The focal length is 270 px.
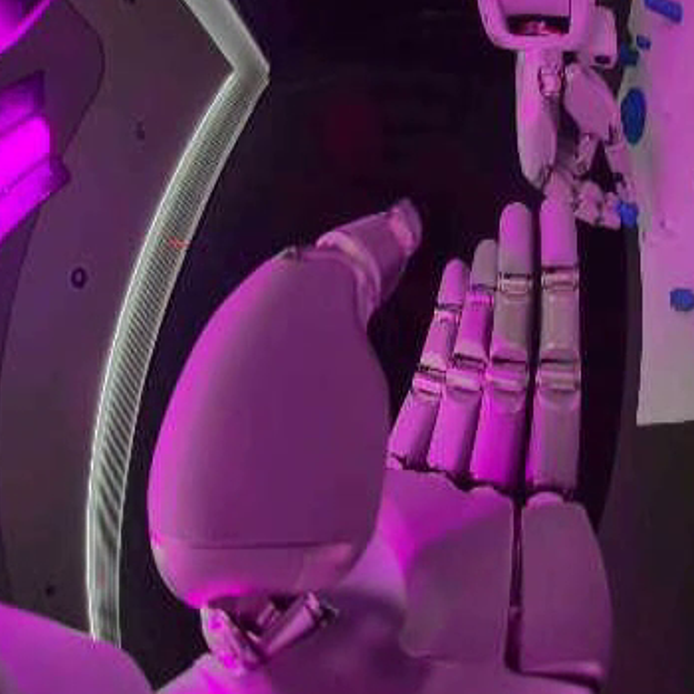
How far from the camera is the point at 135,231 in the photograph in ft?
3.407

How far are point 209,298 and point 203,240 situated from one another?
310 millimetres

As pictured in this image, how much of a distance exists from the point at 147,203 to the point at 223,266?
56.0cm

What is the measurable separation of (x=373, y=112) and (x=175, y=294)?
3.796 ft

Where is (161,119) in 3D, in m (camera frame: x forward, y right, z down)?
(1.021, -1.022, -0.922)

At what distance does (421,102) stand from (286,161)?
2.027 ft

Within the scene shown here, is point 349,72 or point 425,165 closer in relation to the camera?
point 425,165

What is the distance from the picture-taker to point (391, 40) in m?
0.998

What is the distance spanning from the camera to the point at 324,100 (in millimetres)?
1078

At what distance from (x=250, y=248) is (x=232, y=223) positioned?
0.223 metres

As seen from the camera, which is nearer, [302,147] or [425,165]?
[425,165]

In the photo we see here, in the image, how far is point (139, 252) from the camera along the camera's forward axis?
107.6cm

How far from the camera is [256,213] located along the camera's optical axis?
1060mm

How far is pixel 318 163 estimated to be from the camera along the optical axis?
0.975 meters

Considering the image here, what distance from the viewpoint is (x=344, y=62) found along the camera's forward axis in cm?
110.7

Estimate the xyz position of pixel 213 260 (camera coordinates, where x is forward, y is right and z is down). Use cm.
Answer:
(111.2, -61.5, -30.0)

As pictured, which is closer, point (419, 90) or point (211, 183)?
point (419, 90)

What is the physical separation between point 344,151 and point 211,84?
1093 millimetres

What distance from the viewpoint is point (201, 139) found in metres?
1.217

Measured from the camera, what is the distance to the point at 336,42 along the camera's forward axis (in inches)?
47.39

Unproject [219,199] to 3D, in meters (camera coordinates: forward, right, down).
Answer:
(1.230, -0.685, -0.600)
